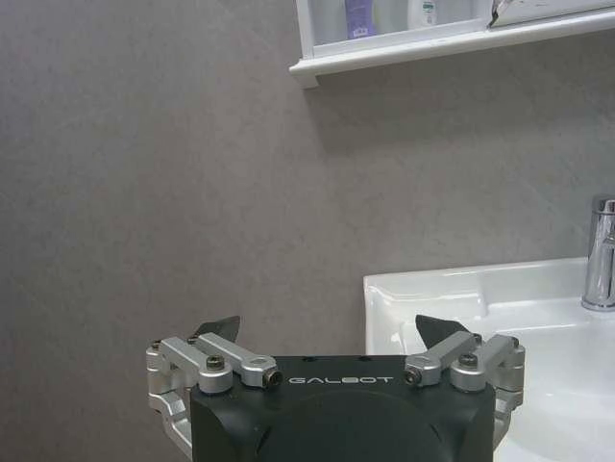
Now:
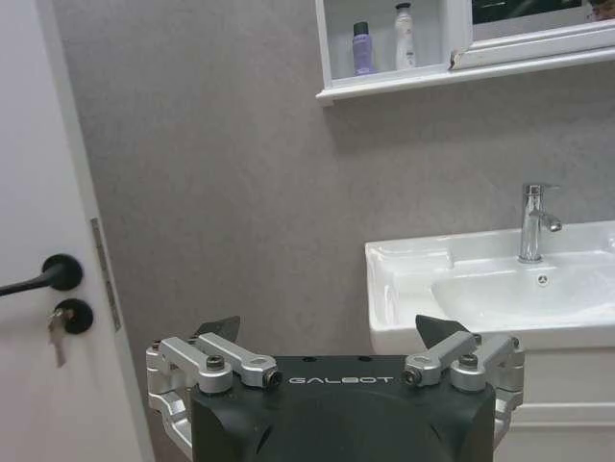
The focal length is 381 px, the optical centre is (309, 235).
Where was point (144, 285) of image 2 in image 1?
[74, 326]
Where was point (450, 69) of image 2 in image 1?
[490, 26]
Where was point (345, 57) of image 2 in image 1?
[334, 14]
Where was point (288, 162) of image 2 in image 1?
[258, 165]
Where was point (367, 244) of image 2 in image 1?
[366, 279]
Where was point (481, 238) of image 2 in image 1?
[528, 272]
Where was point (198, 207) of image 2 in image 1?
[139, 226]
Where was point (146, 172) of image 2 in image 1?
[70, 180]
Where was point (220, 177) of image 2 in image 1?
[167, 186]
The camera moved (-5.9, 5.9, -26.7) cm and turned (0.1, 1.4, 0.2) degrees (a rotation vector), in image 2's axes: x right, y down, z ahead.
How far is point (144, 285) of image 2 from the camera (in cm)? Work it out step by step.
In image 1: (74, 326)
Lens distortion: small
Without the rotation = (74, 326) rotated by (-0.1, -1.4, -0.2) degrees = (61, 329)
Parallax in x = 61 − 144 = -83 px
Pixels from centre = 61 − 309 = -248 px
Depth = (focal length × move right − pixels from centre × move ahead) / parallax = (381 × (-5.9) − (-248) × (-26.7)) / (-83) = (-2247.9 − 6621.6) / (-83) = -8869.5 / (-83) = 106.9 cm
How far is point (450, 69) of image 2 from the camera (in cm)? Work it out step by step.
In image 1: (490, 26)
Lens distortion: small
Without the rotation = (490, 26) rotated by (-0.1, -1.4, -0.2) degrees = (478, 29)
Parallax in y = 29 − 69 = -40 px
Pixels from centre = 29 − 235 = -206 px
Depth = (focal length × move down − pixels from centre × move ahead) / parallax = (381 × 5.9 − (-206) × (-26.7)) / (-40) = (2247.9 − 5500.2) / (-40) = -3252.3 / (-40) = 81.3 cm
